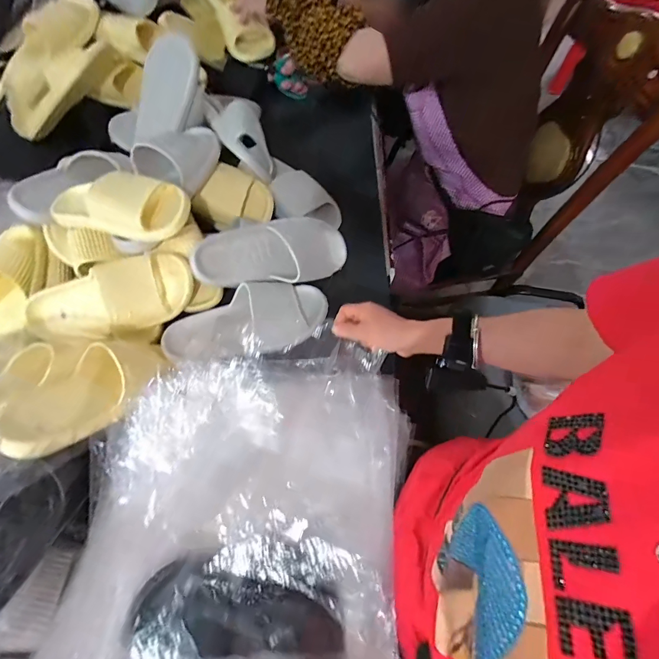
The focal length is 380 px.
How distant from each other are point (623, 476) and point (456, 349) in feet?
0.931

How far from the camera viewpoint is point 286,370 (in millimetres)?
520

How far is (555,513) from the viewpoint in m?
0.177

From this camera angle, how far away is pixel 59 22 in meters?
0.780

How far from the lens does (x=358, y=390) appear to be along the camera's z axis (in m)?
0.510

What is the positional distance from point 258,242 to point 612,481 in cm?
55.5

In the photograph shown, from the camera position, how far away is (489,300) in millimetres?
995

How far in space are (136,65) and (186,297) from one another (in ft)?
2.072

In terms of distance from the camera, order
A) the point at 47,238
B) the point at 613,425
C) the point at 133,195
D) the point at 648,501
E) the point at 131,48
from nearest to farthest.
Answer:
the point at 648,501
the point at 613,425
the point at 133,195
the point at 47,238
the point at 131,48

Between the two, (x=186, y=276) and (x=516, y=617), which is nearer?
(x=516, y=617)

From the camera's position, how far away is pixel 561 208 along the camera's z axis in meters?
0.940

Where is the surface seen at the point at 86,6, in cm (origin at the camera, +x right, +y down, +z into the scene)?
(-50.3, -66.9, 79.1)

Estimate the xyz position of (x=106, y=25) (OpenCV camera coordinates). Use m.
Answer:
(-0.472, -0.645, 0.810)

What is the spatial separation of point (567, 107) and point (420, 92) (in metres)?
0.374

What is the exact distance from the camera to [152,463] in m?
0.461

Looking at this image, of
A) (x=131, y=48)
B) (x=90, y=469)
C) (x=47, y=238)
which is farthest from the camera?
(x=131, y=48)

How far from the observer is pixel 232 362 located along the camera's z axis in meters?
0.508

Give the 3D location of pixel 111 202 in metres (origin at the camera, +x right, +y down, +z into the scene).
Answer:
(-0.314, -0.182, 0.550)

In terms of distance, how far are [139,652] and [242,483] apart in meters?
0.173

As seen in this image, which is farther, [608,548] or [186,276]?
[186,276]

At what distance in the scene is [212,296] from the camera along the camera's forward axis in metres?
0.638

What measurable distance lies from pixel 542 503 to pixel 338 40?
2.542 feet

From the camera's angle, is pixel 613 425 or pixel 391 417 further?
pixel 391 417
